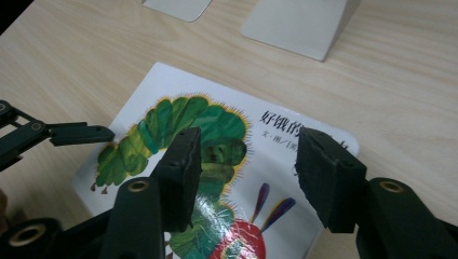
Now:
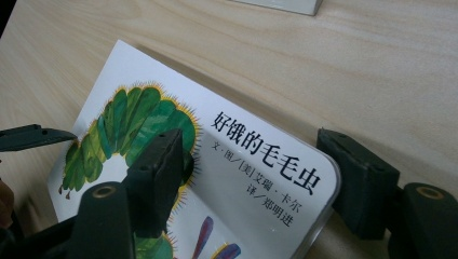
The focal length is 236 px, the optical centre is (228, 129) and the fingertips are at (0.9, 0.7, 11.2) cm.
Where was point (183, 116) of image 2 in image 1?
[232, 115]
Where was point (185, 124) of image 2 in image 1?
[235, 121]
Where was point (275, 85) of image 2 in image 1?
[294, 102]
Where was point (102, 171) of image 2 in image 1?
[147, 164]
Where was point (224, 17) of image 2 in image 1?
[254, 52]
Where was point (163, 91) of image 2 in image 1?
[211, 98]
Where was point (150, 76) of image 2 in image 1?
[196, 88]
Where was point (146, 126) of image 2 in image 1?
[195, 125]
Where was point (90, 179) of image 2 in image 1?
[133, 173]
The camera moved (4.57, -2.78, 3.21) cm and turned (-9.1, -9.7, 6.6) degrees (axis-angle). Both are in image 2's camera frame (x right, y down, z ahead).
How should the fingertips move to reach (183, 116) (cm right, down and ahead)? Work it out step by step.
Match in image 1: (232, 115)
Lens distortion: small
With the camera's turn undone = (232, 115) rotated by (9.1, 9.7, -6.6) degrees = (269, 73)
Parallax in x = 269 - 183 = 86 px
Pixels from centre = 269 - 228 = 41 px
Depth = (focal length * move right - pixels from centre * move ahead) / parallax = (236 * 4.57 - 41 * 3.21) / 86 = (1078.52 - 131.61) / 86 = 946.91 / 86 = 11.0 cm
Right of the camera = (x - centre x) * depth / focal length = (183 - 228) * 11.0 / 236 = -2.1 cm
Down from the camera = (y - centre y) * depth / focal length = (116 - 129) * 11.0 / 236 = -0.6 cm
From the fingertips = (right, down, depth) - fingertips = (-2.1, -0.6, 11.0) - (0.9, 0.7, 11.2) = (-3.0, -1.3, -0.2) cm
Would the fingertips close on that exact spot? maybe
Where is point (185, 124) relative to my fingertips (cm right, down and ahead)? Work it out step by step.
Match in image 1: (235, 121)
Lens distortion: small
With the camera's turn undone = (235, 121) rotated by (9.1, 9.7, -6.6) degrees = (273, 79)
Parallax in x = 273 - 185 = 88 px
Pixels from centre = 273 - 228 = 45 px
Depth = (focal length * move right - pixels from centre * move ahead) / parallax = (236 * 4.57 - 45 * 3.21) / 88 = (1078.52 - 144.45) / 88 = 934.07 / 88 = 10.6 cm
Right of the camera = (x - centre x) * depth / focal length = (185 - 228) * 10.6 / 236 = -1.9 cm
Down from the camera = (y - centre y) * depth / focal length = (124 - 129) * 10.6 / 236 = -0.2 cm
From the fingertips = (right, down, depth) - fingertips = (-1.9, -0.2, 10.6) - (0.9, 0.7, 11.2) = (-2.8, -0.9, -0.6) cm
Would the fingertips close on that exact spot? maybe
